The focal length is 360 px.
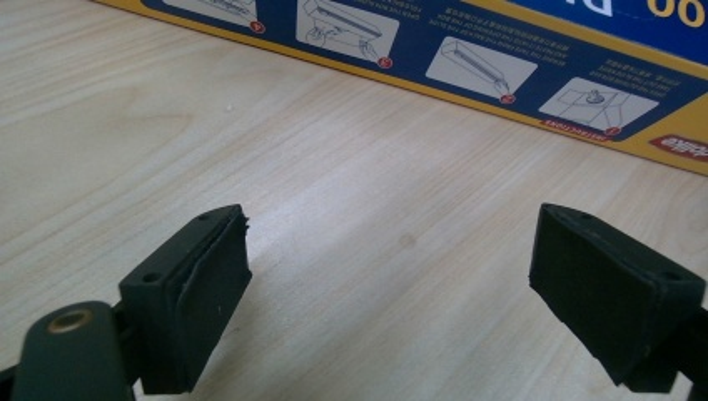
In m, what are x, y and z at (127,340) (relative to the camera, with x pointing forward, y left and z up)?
(0.060, 0.038, -0.023)

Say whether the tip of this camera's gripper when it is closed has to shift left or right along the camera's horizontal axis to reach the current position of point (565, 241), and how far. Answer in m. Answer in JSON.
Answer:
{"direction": "right", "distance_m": 0.039}

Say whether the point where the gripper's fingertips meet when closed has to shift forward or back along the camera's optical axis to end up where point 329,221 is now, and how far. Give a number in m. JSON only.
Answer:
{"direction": "forward", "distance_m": 0.018}

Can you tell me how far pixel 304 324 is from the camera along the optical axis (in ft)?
0.38

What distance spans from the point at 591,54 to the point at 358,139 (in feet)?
0.30

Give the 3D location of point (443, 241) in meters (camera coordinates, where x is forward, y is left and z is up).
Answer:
(0.138, -0.034, -0.015)

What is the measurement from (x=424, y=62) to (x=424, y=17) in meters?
0.02

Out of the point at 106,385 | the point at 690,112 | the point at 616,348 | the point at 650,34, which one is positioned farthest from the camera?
the point at 690,112

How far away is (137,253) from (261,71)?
0.09m

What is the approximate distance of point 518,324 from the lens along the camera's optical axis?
0.13 meters

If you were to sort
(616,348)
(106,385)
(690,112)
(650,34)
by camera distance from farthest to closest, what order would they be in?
(690,112), (650,34), (616,348), (106,385)

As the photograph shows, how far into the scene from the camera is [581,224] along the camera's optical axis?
8.2 centimetres

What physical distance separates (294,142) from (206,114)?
35 millimetres

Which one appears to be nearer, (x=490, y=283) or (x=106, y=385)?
(x=106, y=385)

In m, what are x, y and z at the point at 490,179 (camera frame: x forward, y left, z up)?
(0.154, -0.058, 0.009)

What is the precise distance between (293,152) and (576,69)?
0.11m

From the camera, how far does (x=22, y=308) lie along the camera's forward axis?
103 mm

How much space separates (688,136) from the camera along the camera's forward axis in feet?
0.52

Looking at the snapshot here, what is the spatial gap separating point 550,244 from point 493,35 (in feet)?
0.27

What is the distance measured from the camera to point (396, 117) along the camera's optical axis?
156 mm

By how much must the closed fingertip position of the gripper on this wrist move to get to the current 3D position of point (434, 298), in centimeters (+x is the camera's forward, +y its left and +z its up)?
(1.6, -1.9, -2.7)

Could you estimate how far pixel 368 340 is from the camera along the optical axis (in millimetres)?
119

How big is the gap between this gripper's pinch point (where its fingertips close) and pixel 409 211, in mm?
29

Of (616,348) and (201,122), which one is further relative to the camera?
(201,122)

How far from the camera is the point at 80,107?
0.422 ft

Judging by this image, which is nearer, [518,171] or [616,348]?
[616,348]

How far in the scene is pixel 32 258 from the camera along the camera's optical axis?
0.11 metres
